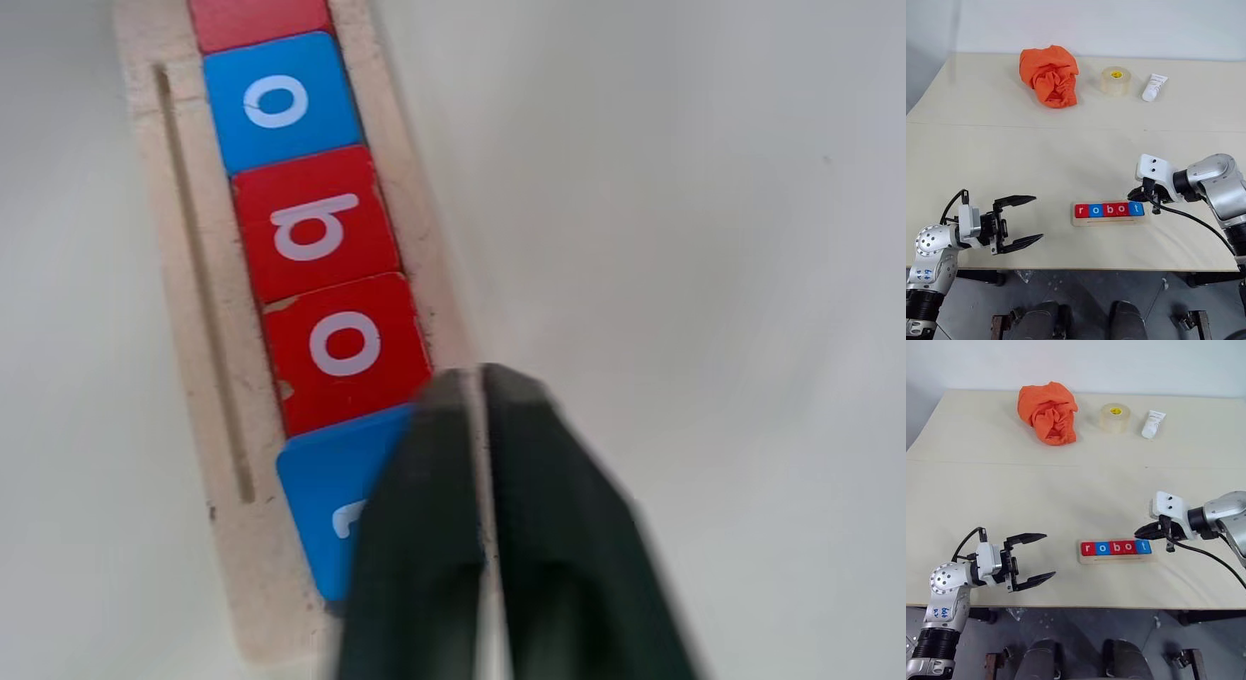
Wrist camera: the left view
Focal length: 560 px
the surface at 568,56 camera range ... 5.6 inches
the end blue block at pixel 326,502 camera depth ... 4.0 inches
the surface at 277,291 camera distance ... 4.4 inches
the surface at 189,117–the end blue block at pixel 326,502 distance ... 3.4 inches
the surface at 365,193 to the surface at 277,291 straight line ... 1.1 inches
the surface at 568,56 to the surface at 218,374 straight line ... 4.5 inches
the surface at 166,89 ↔ the surface at 730,370 distance ... 5.5 inches
the surface at 730,370 range from camera ... 4.9 inches
